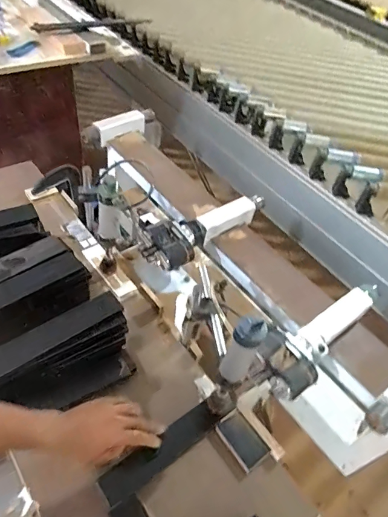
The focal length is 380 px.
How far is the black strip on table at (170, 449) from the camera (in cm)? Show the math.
Edge pixels: (104, 494), (213, 414)
True span ≈ 25.5 cm
Span in pixels = √((213 - 104)² + (494 - 414)²) = 135 px
Depth = focal length × true span / span in pixels = 380 × 25.5 / 135 = 71.8 cm
